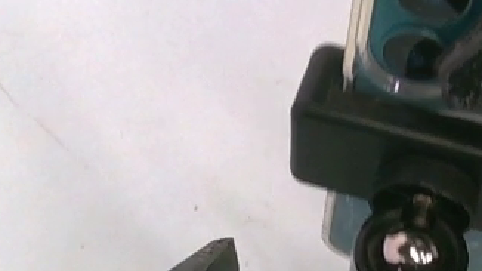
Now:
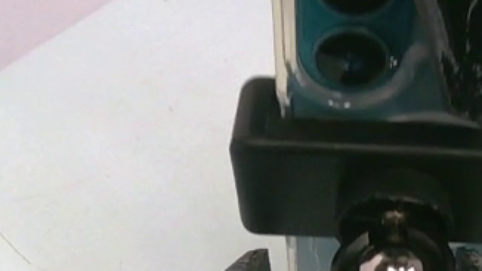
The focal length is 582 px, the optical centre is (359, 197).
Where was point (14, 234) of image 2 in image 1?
[1, 70]
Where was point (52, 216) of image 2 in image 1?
[47, 62]
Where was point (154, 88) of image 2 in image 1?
out of view
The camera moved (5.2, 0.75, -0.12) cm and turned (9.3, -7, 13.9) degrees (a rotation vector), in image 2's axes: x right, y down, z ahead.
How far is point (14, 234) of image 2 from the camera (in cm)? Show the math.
Match in image 1: (1, 70)
Lens distortion: small
Corrected for the turn = (1, 70) rotated by (-9.3, 7, -13.9) degrees = (88, 245)
Shift in x = 88 - 14 = 74 px
Pixels from centre = 88 - 359 = -271 px
Depth = (focal length * move right - pixels from centre * move ahead) / shift = (582 * 5.2 - (-271) * (-0.12)) / 74 = (3026.4 - 32.52) / 74 = 2993.88 / 74 = 40.5 cm
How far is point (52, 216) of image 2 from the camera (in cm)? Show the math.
Match in image 1: (47, 62)
Lens distortion: small
Corrected for the turn = (47, 62) rotated by (-9.3, 7, -13.9) degrees = (126, 227)
Shift in x = 126 - 52 = 74 px
Pixels from centre = 126 - 359 = -233 px
Depth = (focal length * move right - pixels from centre * move ahead) / shift = (582 * 5.2 - (-233) * (-0.12)) / 74 = (3026.4 - 27.96) / 74 = 2998.44 / 74 = 40.5 cm
